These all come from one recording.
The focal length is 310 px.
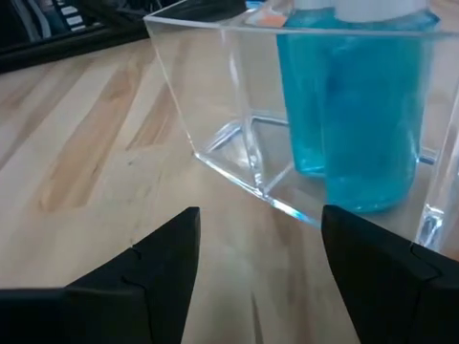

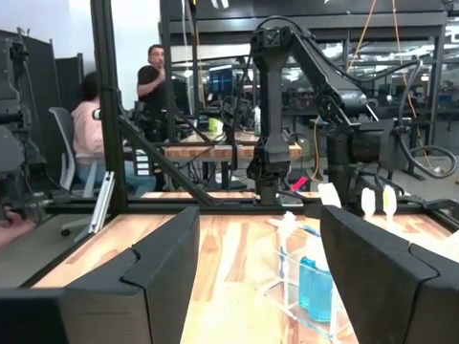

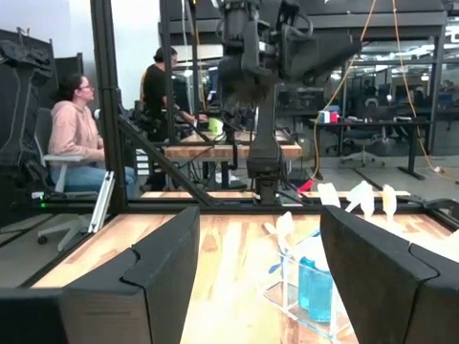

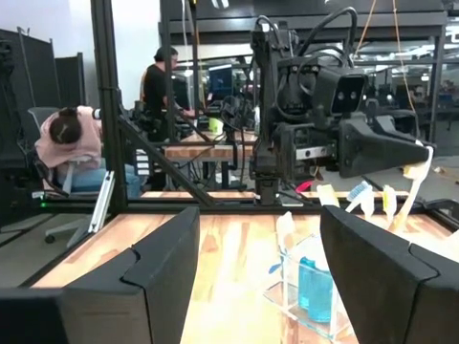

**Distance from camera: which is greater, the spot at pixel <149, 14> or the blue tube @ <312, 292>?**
the spot at pixel <149, 14>

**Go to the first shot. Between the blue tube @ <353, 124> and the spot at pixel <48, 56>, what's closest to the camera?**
the blue tube @ <353, 124>

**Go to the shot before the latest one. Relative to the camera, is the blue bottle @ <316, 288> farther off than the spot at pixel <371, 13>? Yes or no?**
no

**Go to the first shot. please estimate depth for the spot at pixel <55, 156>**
232 millimeters

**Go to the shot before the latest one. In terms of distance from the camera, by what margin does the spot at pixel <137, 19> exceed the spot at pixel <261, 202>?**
2649 millimeters

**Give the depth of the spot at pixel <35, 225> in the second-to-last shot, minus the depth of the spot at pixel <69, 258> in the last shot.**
2309 millimeters

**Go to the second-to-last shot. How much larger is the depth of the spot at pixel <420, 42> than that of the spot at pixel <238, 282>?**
3413 millimeters

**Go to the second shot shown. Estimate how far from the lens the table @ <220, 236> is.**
626 millimeters

